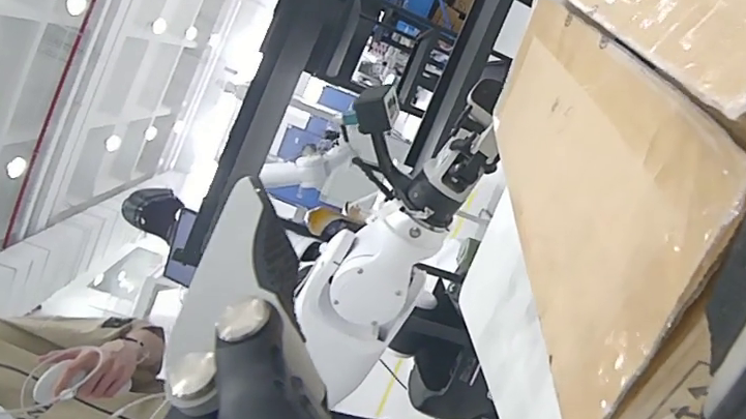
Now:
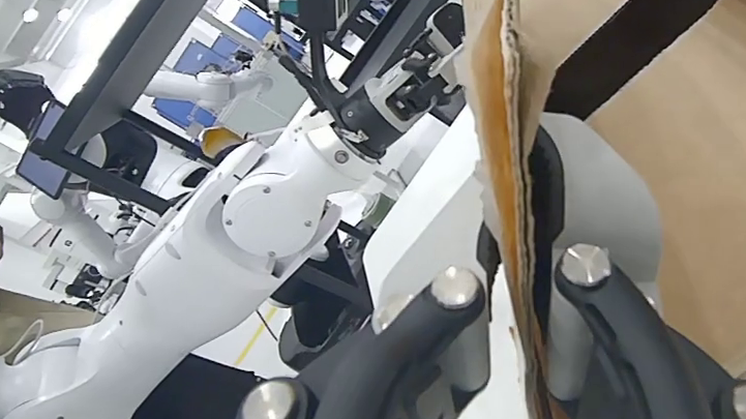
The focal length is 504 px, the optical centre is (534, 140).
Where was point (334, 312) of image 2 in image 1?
[452, 356]
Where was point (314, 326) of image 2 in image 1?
[435, 370]
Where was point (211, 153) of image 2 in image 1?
[318, 231]
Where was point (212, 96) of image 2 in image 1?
[311, 177]
